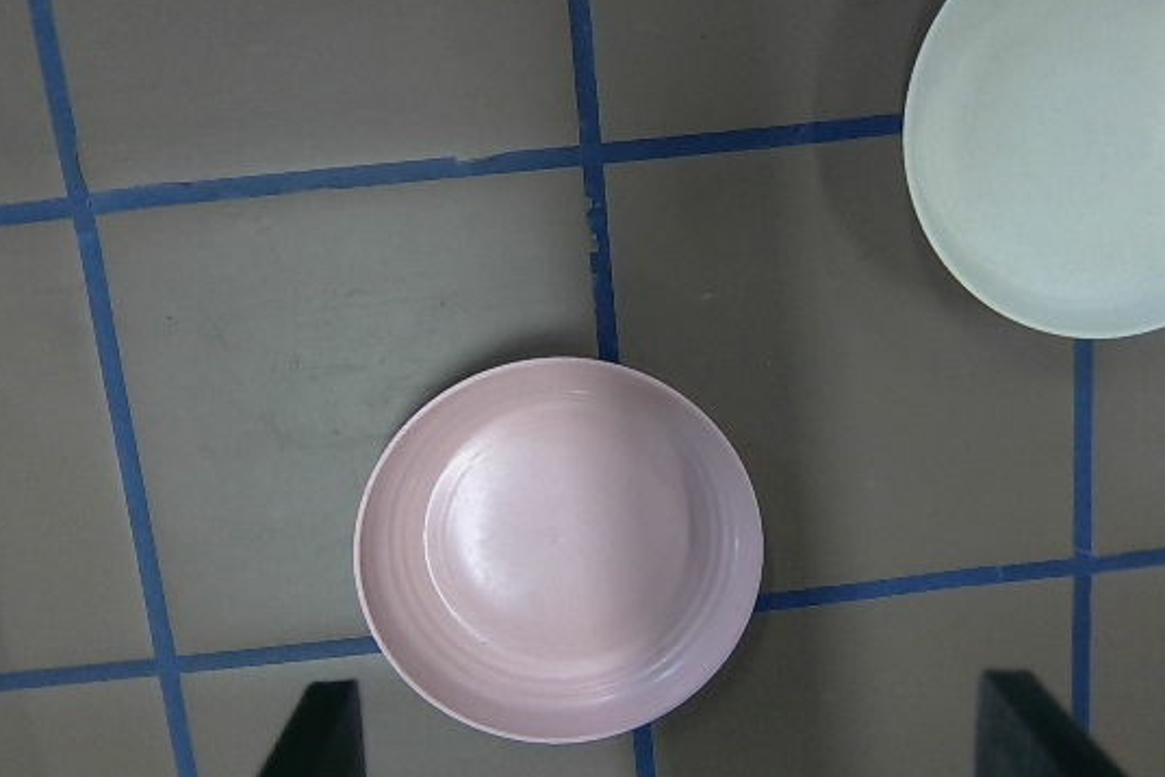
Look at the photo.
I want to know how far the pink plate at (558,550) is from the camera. 521 mm
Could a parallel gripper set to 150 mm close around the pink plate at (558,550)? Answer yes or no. No
